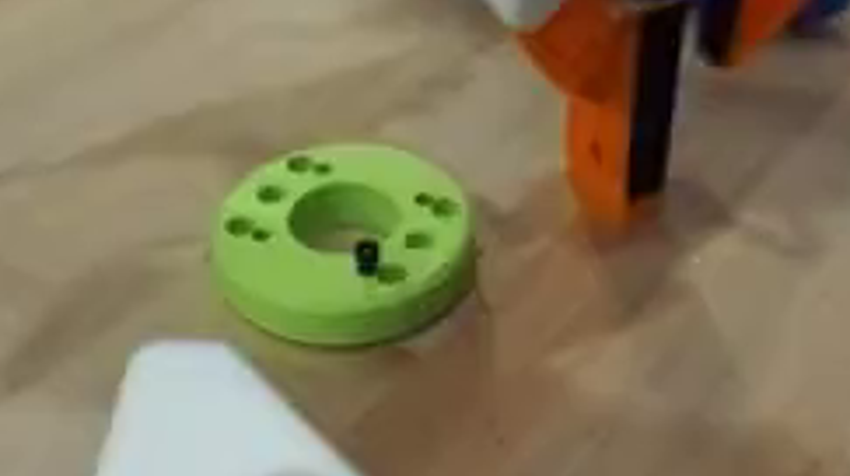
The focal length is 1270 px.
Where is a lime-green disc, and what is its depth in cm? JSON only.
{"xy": [330, 197], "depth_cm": 44.7}
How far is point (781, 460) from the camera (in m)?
0.374
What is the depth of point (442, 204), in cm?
43.6
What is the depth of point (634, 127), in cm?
43.6
